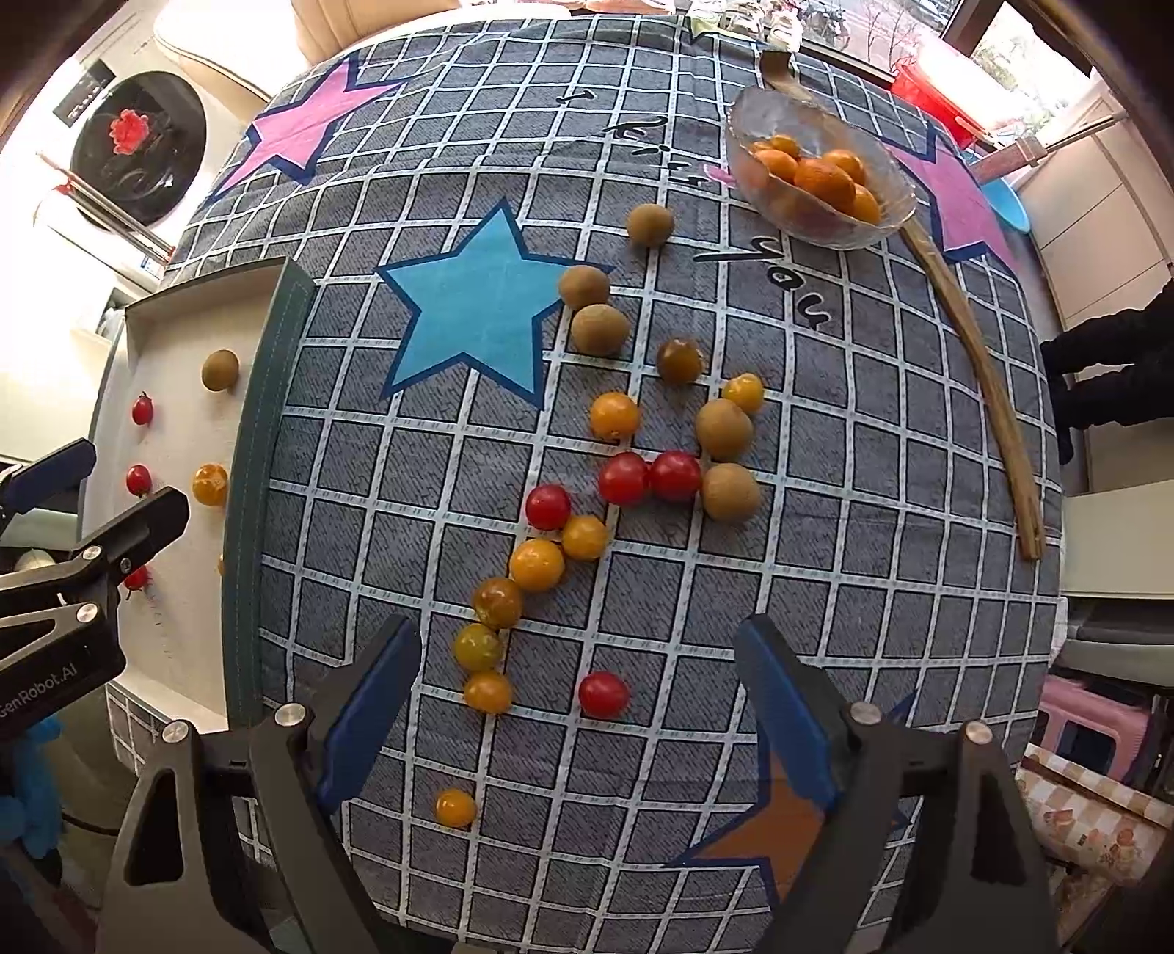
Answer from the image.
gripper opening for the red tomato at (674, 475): 2.3 centimeters
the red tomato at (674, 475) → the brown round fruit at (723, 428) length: 3.0 centimeters
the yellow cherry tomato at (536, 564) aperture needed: 2.3 centimeters
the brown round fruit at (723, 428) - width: 2.7 centimeters
